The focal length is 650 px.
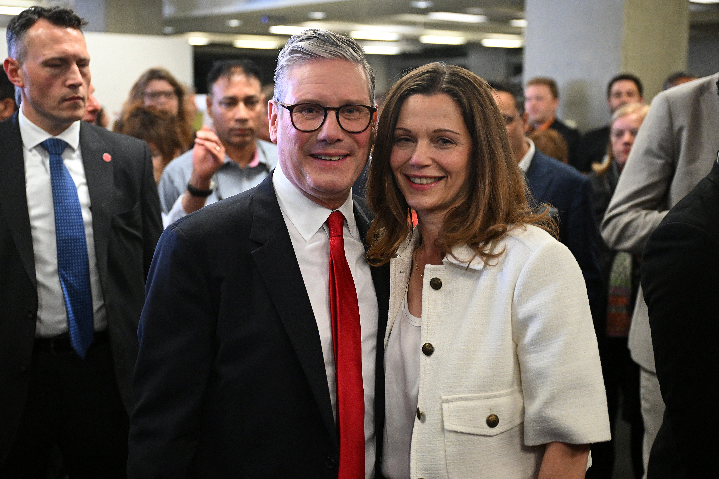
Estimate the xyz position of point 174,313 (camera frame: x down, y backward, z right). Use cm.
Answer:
(16, -142, -41)

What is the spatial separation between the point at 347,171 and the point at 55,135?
1335 mm

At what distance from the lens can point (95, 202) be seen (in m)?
2.30

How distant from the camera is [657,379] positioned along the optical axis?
2100mm

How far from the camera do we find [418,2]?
29.8 feet

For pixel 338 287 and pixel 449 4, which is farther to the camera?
pixel 449 4

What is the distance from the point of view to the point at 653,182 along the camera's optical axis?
88.1 inches

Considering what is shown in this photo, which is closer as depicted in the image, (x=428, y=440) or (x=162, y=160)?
(x=428, y=440)

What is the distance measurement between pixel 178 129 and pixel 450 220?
293 cm

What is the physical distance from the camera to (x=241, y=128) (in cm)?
325

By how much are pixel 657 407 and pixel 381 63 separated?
4.02 meters

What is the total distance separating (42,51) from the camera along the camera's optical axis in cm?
228

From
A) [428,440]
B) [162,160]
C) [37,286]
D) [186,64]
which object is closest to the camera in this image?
[428,440]

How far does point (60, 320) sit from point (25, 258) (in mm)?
244

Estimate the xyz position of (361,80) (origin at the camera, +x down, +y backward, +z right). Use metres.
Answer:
(-0.38, -1.56, 0.01)

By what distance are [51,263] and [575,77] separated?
5.59 metres

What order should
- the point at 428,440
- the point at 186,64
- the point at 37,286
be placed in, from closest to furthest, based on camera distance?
the point at 428,440 → the point at 37,286 → the point at 186,64

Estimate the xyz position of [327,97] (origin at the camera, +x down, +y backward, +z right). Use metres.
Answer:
(-0.33, -1.51, -0.08)

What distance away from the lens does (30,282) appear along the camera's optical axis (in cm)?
212

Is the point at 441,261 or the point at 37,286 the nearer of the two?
the point at 441,261

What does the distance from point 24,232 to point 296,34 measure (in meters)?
1.19

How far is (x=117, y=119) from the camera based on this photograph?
411 centimetres

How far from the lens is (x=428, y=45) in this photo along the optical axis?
33.9ft
